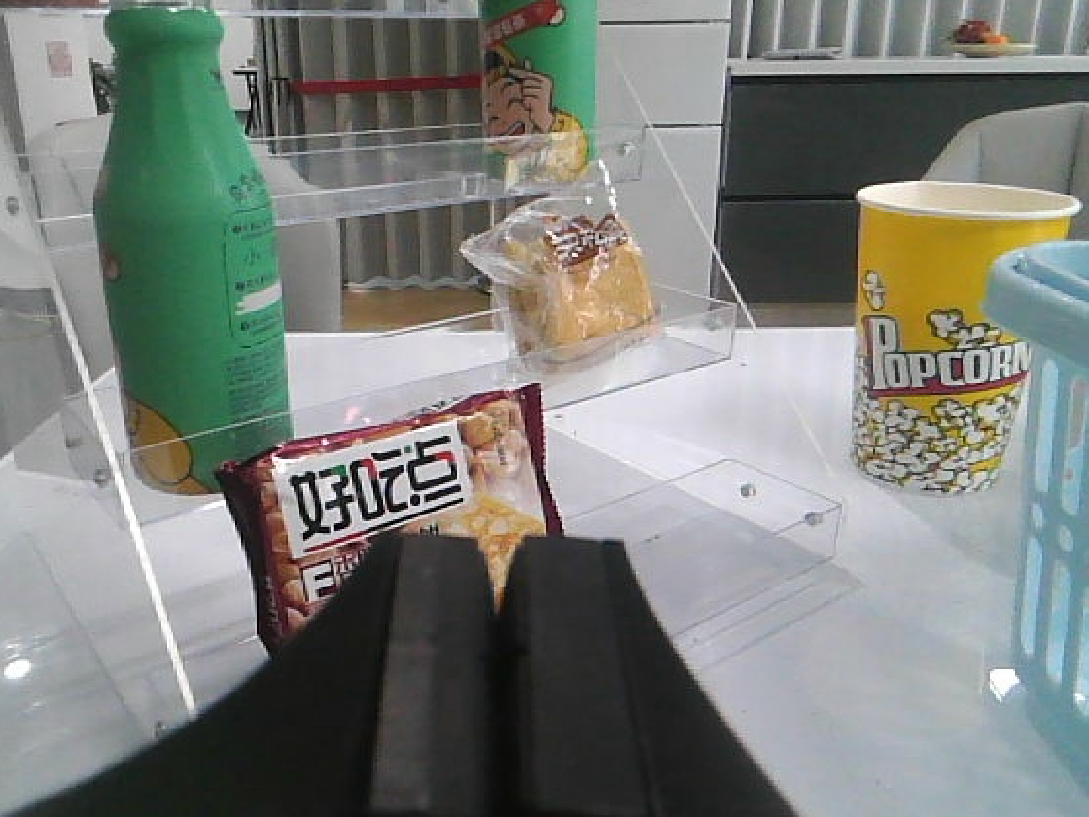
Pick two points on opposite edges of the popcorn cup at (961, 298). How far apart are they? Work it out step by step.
Real span ≈ 19.7 cm
Edges: (948, 495), (969, 183)
Span in pixels = √((969 - 948)² + (495 - 183)²) = 313 px
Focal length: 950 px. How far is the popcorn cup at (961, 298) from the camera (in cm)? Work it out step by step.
Depth = focal length · real span / span in pixels = 950 · 19.7 / 313 = 59.8 cm
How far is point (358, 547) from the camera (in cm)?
35.8
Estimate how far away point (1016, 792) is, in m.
0.360
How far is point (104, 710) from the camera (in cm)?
41.0
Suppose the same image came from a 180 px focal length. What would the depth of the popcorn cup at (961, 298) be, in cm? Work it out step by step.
Depth = focal length · real span / span in pixels = 180 · 19.7 / 313 = 11.3 cm
